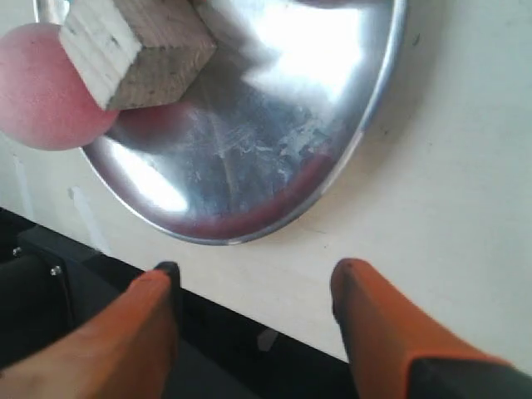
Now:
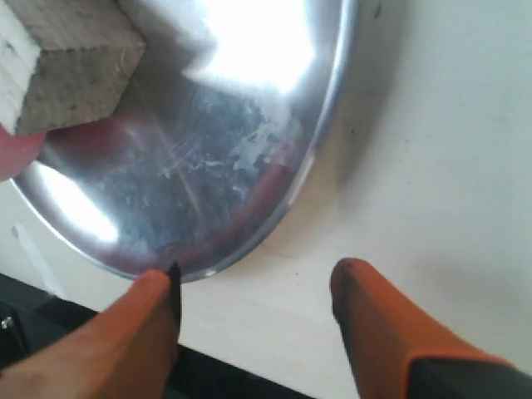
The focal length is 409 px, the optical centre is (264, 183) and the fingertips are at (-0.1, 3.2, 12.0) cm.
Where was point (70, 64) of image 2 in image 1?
[159, 58]
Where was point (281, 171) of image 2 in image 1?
[323, 159]
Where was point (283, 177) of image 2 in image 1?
[325, 164]
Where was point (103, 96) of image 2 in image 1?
[175, 85]
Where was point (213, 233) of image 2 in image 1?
[257, 206]
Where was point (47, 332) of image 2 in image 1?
[91, 283]
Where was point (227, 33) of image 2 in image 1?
[288, 45]
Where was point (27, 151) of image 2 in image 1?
[104, 124]
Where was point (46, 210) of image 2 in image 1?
[109, 176]
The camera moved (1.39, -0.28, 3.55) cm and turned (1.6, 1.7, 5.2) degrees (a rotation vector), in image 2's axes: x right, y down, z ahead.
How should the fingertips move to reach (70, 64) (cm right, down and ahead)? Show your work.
In image 1: (159, 58)
Lens distortion: small
Without the rotation = (159, 58) rotated by (-1.6, -1.7, -5.2) degrees = (136, 80)
Shift in x = 136 - 70 = 66 px
Pixels from centre = 136 - 264 = -128 px
Depth = (focal length * move right - pixels from centre * move ahead) / shift = (409 * 1.39 - (-128) * 3.55) / 66 = (568.51 - (-454.4)) / 66 = 1022.91 / 66 = 15.5 cm
Right of the camera = (x - centre x) * depth / focal length = (70 - 264) * 15.5 / 409 = -7.4 cm
Down from the camera = (y - centre y) * depth / focal length = (64 - 183) * 15.5 / 409 = -4.5 cm
From the fingertips = (right, down, depth) - fingertips = (-7.4, -4.5, 15.5) - (-0.1, 3.2, 12.0) = (-7.3, -7.7, 3.5) cm
If I closed now, would that point be between the fingertips? no
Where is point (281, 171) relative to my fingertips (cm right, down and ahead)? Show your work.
In image 1: (323, 159)
Lens distortion: small
Without the rotation = (323, 159) rotated by (-1.6, -1.7, -5.2) degrees = (309, 166)
Shift in x = 309 - 281 = 28 px
Pixels from centre = 309 - 264 = 45 px
Depth = (focal length * move right - pixels from centre * move ahead) / shift = (409 * 1.39 - 45 * 3.55) / 28 = (568.51 - 159.75) / 28 = 408.76 / 28 = 14.6 cm
Right of the camera = (x - centre x) * depth / focal length = (281 - 264) * 14.6 / 409 = 0.6 cm
Down from the camera = (y - centre y) * depth / focal length = (171 - 183) * 14.6 / 409 = -0.4 cm
From the fingertips = (right, down, depth) - fingertips = (0.6, -0.4, 14.6) - (-0.1, 3.2, 12.0) = (0.7, -3.6, 2.6) cm
If I closed now, would that point be between the fingertips? no
